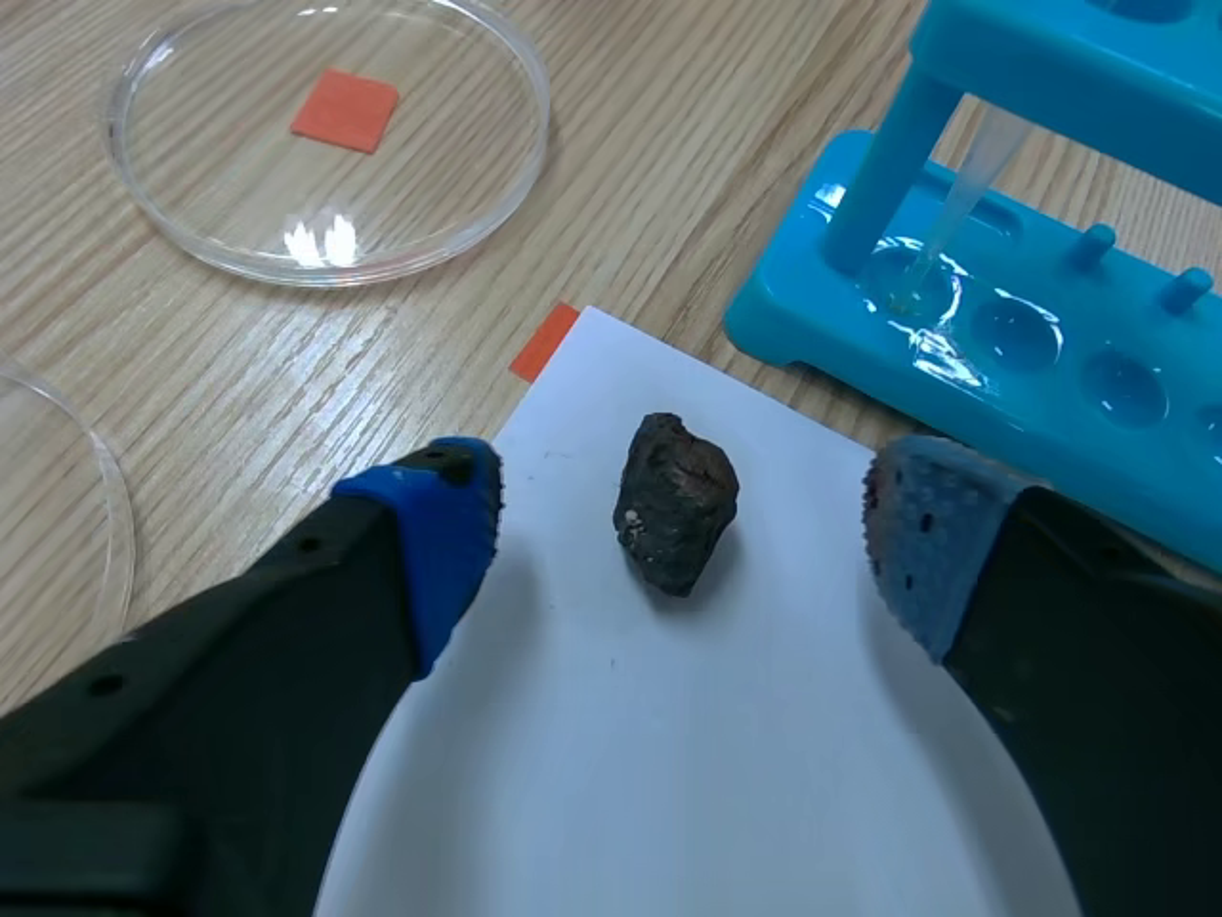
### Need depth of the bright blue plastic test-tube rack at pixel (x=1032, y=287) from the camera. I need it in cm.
14.4

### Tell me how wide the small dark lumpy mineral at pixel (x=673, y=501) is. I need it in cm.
1.9

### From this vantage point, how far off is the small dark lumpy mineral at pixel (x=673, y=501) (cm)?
11.4

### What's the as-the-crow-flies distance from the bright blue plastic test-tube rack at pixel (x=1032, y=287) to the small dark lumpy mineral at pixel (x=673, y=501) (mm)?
87

